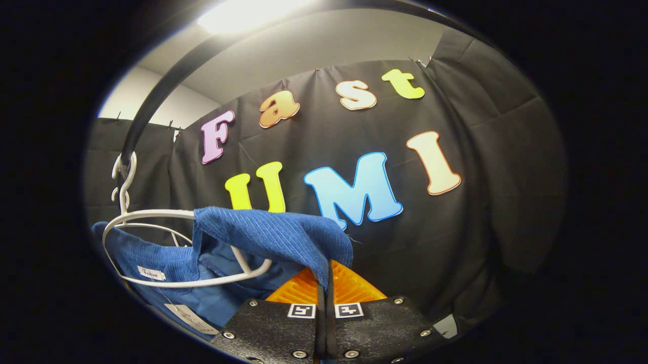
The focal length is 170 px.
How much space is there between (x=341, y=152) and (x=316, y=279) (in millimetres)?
586

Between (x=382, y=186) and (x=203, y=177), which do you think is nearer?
(x=382, y=186)

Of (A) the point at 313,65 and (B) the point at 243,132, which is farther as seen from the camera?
(A) the point at 313,65

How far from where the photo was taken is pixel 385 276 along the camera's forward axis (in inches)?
20.78

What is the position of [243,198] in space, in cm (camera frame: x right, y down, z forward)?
(-37.5, 6.3, 67.0)

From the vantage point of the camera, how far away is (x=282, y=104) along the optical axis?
713 millimetres

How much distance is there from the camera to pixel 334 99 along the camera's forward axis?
0.68 m

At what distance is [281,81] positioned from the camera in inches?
29.46

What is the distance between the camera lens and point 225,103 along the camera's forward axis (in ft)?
2.61

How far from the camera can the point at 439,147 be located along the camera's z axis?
0.55 m

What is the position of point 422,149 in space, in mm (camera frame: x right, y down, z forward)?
(398, -171, 563)

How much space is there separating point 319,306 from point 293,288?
0.03 meters

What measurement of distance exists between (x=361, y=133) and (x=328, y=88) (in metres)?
0.35

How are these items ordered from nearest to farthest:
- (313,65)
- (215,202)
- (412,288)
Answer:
(412,288), (215,202), (313,65)

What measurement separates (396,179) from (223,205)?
803 mm

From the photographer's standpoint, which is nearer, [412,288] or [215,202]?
[412,288]

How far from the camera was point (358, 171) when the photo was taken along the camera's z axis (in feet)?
2.02

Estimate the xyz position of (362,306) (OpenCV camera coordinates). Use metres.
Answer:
(0.020, 0.074, 0.063)

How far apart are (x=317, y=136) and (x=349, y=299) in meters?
0.67

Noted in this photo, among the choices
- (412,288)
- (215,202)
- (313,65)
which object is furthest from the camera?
(313,65)

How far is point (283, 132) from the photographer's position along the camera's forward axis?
689 mm

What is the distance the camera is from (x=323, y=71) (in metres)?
0.72

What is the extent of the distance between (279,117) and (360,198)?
0.58 meters
